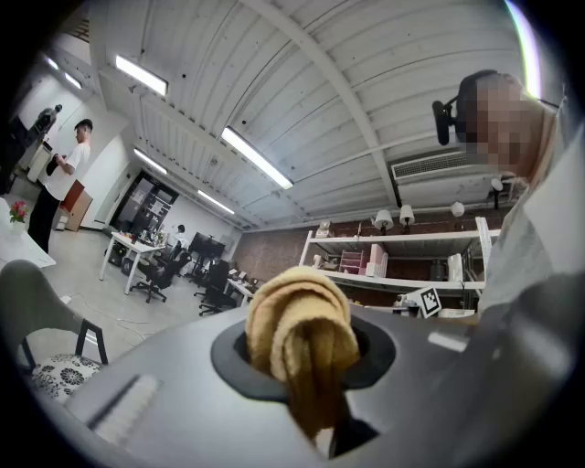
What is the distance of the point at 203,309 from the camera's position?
2.335 metres

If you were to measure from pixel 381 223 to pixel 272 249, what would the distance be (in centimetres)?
284.8

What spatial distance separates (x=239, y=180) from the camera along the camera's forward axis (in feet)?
9.579

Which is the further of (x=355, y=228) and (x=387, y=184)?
(x=355, y=228)

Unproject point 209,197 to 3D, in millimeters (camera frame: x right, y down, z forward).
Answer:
(-2343, -917, 3353)

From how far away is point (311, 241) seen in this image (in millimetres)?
1957

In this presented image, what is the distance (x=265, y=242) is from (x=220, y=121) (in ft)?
10.678

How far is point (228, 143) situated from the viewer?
1991 mm

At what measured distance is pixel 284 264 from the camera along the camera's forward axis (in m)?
3.078

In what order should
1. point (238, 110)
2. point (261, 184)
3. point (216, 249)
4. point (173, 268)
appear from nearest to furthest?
point (238, 110) → point (173, 268) → point (261, 184) → point (216, 249)

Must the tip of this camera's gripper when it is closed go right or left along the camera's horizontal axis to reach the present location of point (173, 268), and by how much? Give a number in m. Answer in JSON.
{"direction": "left", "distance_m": 2.034}

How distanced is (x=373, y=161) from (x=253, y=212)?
3.650 metres

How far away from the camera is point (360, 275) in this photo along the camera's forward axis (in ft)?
4.103

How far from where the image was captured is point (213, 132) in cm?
178.9

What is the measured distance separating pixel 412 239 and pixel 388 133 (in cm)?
117.4

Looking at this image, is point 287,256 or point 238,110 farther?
point 287,256

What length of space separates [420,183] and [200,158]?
3.953m

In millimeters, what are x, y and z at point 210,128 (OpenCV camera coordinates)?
(-1385, -1683, 1723)

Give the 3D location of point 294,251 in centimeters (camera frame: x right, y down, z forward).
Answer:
(-2.0, 45.9, 306.5)

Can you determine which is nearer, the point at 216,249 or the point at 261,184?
the point at 261,184

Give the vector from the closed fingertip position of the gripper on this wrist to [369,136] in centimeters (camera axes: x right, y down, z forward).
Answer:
(75.0, -102.7, 103.9)

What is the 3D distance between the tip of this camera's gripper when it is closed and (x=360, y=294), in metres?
1.979

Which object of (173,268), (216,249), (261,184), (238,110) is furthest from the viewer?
(216,249)

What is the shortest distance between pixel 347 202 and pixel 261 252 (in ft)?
8.985

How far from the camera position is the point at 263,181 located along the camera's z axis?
8.474 feet

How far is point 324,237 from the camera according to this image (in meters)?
1.815

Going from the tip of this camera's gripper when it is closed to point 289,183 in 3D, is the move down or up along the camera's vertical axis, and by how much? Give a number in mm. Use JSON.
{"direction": "up", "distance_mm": 760}
